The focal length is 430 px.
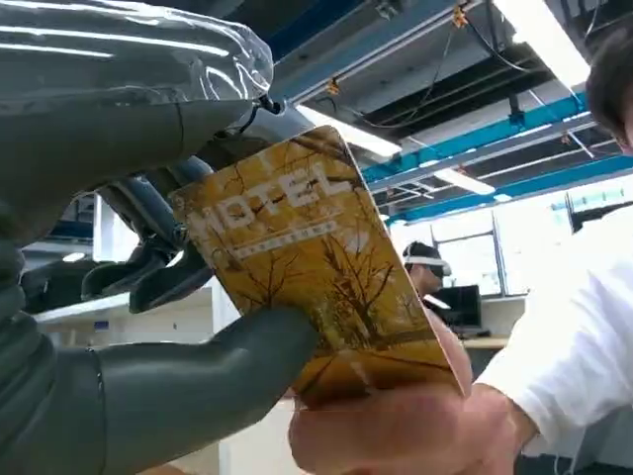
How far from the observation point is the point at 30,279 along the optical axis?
0.936 m

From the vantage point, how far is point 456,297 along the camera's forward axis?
2.635 meters

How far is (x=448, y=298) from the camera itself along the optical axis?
2653mm

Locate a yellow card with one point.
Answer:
(318, 268)

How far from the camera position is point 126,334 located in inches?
38.72
